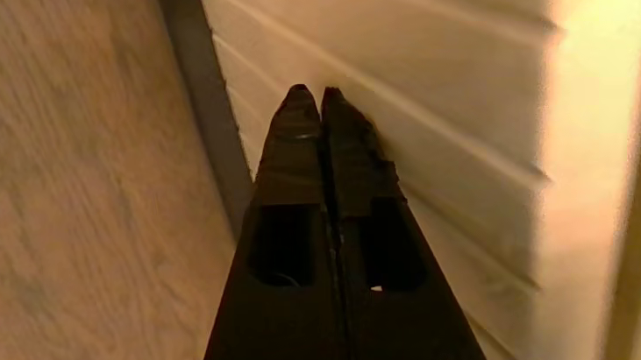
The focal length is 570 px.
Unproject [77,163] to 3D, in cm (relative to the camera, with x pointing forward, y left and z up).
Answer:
(47.9, 21.5, 1.4)

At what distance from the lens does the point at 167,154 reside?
51.9 centimetres

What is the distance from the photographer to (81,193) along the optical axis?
1.617ft

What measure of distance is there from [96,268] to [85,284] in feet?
0.063

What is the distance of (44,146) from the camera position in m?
0.458

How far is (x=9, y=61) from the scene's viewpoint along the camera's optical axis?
0.415m

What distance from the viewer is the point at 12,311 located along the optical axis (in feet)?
1.676

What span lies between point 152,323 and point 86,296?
0.277ft

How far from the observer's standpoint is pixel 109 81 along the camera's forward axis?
46.1 centimetres

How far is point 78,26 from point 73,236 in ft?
0.643

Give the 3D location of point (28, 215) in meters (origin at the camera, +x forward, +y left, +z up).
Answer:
(0.477, 0.258, -0.032)

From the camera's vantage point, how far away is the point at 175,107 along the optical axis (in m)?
0.501

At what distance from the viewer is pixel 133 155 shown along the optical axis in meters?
0.502

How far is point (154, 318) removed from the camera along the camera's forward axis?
0.600 meters

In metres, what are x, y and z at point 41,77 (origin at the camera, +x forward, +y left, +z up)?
(0.432, 0.226, 0.083)
